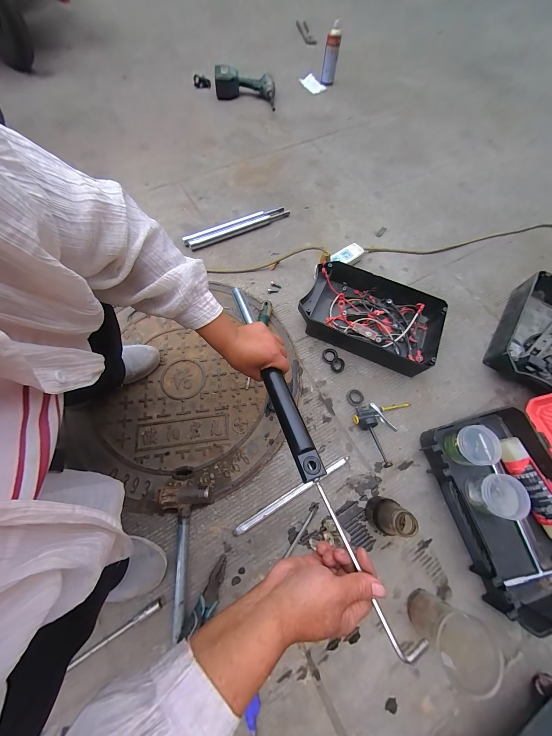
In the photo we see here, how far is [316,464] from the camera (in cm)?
33.7

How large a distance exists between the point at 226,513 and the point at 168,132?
1.413 meters

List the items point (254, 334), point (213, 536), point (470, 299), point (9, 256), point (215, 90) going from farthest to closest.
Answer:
point (215, 90) > point (470, 299) > point (213, 536) > point (254, 334) > point (9, 256)

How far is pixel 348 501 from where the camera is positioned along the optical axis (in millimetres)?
540

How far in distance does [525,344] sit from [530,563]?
54.7cm

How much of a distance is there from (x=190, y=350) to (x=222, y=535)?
446mm

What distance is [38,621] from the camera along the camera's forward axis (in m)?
0.140

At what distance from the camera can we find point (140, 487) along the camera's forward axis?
1.760ft

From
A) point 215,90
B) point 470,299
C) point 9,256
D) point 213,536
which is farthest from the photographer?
point 215,90

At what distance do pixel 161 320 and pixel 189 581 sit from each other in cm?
61.1

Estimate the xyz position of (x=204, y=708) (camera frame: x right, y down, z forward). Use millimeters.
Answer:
(-56, 265, 189)

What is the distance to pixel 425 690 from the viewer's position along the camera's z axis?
441 mm

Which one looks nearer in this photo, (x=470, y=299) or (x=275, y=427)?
(x=275, y=427)

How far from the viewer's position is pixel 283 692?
0.429 m

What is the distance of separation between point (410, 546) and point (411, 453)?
19.1cm

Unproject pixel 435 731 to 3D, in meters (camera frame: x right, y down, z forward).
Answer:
(0.274, 0.624, 0.418)

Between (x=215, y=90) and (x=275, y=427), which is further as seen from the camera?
(x=215, y=90)

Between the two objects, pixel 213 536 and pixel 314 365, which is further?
pixel 314 365

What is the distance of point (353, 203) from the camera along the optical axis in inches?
35.92

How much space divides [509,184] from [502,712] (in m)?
1.533

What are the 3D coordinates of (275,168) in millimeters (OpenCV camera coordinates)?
(-2, -824, 1004)

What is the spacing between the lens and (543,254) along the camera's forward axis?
2.852ft

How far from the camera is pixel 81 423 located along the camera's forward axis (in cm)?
58.3
